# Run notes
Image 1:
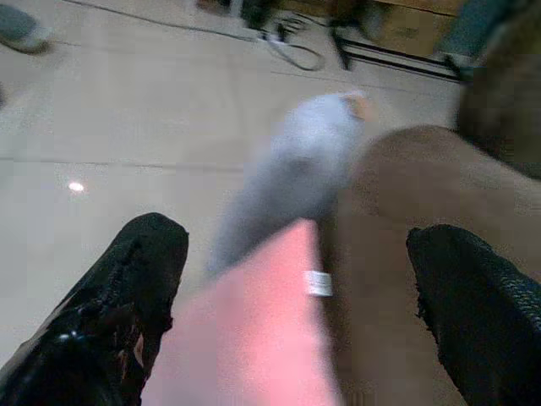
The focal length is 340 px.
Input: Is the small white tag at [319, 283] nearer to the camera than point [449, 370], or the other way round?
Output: point [449, 370]
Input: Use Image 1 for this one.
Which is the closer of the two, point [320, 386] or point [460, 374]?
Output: point [460, 374]
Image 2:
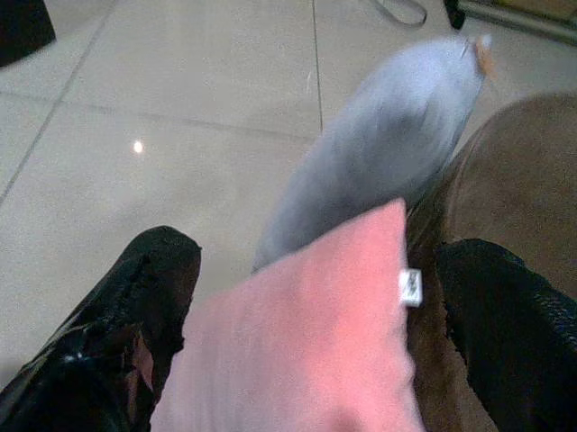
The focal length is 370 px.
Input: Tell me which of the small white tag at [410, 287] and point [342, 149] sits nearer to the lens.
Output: the small white tag at [410, 287]
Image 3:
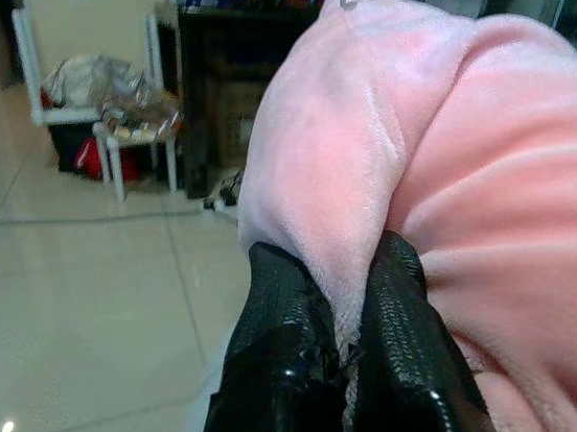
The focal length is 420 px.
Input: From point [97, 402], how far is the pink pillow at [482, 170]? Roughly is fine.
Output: 94 cm
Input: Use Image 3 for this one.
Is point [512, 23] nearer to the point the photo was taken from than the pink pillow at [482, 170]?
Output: no
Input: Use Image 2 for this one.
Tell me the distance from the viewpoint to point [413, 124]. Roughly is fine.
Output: 31 cm
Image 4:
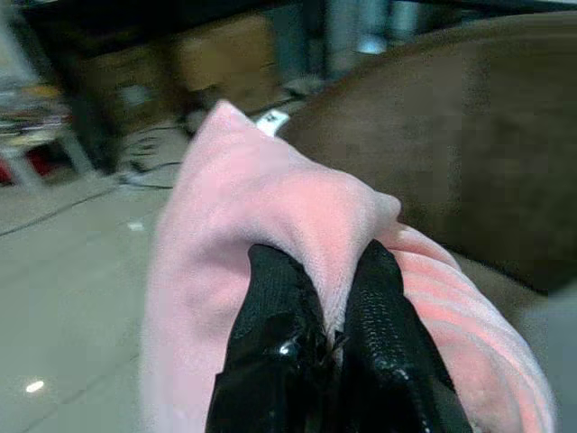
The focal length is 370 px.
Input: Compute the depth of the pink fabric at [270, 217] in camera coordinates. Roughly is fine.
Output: 8 cm
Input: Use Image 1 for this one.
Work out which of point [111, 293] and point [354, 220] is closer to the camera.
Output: point [111, 293]
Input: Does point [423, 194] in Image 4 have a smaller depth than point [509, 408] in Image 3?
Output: no
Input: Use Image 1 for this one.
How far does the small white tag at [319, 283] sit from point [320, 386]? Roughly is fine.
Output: 10 cm
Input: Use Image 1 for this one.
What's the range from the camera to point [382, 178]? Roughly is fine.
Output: 41 cm
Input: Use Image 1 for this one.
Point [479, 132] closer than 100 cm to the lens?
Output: yes
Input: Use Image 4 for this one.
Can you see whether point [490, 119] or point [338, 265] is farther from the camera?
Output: point [490, 119]
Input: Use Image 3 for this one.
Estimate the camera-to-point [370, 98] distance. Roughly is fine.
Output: 10 cm
